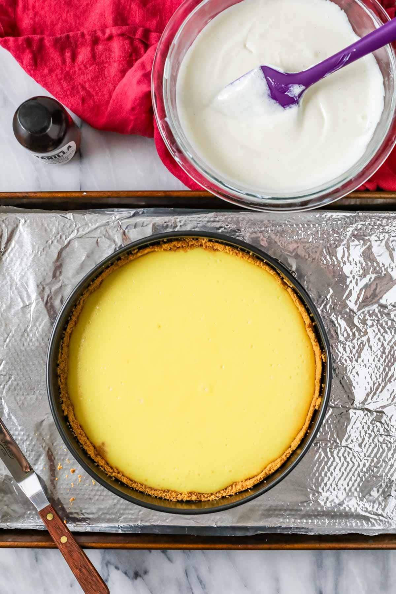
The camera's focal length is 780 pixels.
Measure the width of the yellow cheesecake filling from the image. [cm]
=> Approximately 21.8 cm
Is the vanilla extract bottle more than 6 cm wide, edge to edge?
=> No
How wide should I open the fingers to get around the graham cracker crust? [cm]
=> Approximately 21.8 cm
